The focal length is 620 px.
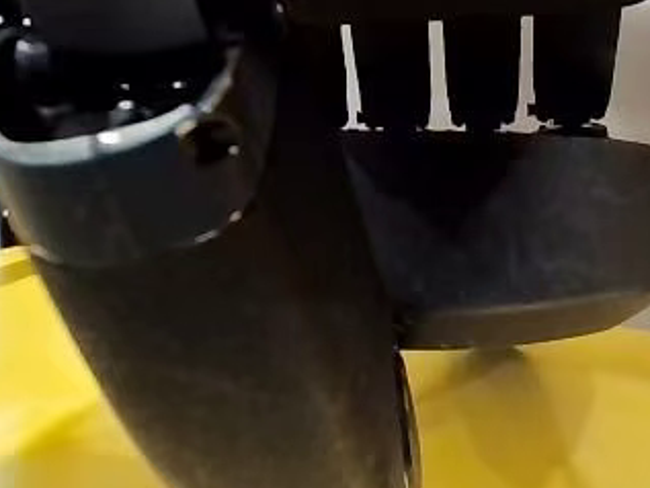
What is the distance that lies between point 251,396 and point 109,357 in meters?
0.015

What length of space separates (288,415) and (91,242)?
2.9 cm

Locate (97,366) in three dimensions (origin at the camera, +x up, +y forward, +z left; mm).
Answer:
(-13, 72, 24)

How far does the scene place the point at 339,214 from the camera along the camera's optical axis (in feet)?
0.236

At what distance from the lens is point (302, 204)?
0.067 m

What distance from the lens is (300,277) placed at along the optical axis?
0.222 feet

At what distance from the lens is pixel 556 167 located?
91 millimetres

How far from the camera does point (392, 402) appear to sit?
8.5 centimetres

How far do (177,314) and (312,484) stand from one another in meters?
0.030

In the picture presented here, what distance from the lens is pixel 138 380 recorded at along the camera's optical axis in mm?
71

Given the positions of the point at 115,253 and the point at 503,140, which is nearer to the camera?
the point at 115,253

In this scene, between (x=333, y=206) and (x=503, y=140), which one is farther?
(x=503, y=140)

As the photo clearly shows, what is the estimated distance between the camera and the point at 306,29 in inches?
2.68

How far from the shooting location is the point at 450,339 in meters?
0.094

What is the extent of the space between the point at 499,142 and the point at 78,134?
0.058 m

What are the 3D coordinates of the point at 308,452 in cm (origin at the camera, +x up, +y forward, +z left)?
(-2.4, 7.7, 0.2)

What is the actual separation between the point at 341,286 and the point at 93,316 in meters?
0.026

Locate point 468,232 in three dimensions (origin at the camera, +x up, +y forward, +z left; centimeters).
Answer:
(0.2, 9.1, -2.2)

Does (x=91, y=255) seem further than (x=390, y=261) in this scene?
No

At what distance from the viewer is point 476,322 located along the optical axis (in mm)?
91
